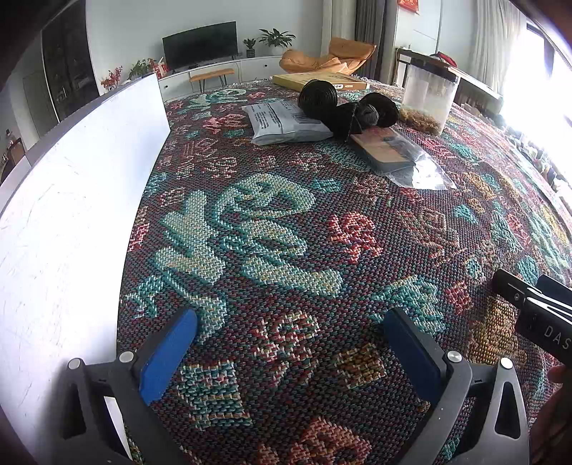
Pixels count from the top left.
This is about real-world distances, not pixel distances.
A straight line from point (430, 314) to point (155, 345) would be 141 mm long.
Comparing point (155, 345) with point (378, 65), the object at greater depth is point (378, 65).
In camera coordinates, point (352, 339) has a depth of 101 mm.
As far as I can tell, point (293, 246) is 135 mm from the camera.
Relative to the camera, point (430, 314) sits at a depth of 105 mm.
